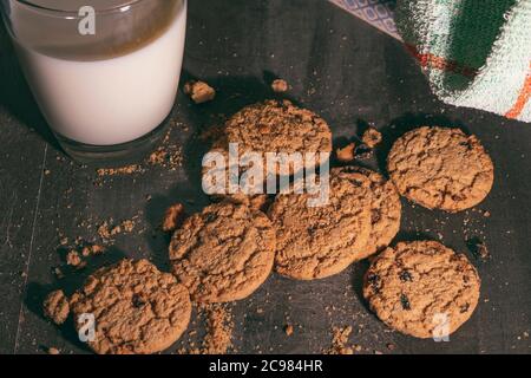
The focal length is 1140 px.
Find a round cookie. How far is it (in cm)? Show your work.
Position in the image: (132, 308)
Endpoints: (70, 304), (190, 312)
Span in pixels = √((190 − 70)² + (312 − 304)²) = 120 px
Actual span ≈ 5.7 cm
Depth = focal length × actual span / span in pixels = 1140 × 5.7 / 120 = 54.1 cm
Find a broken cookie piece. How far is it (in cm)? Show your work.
Position in the image: (57, 307)
Endpoints: (54, 291), (58, 324)
Span in pixels = √((58 − 54)² + (324 − 291)²) = 33 px
Actual span ≈ 1.6 cm
Depth = focal length × actual span / span in pixels = 1140 × 1.6 / 33 = 55.3 cm
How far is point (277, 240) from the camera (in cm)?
56.1
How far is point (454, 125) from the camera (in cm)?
60.8
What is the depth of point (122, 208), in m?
0.577
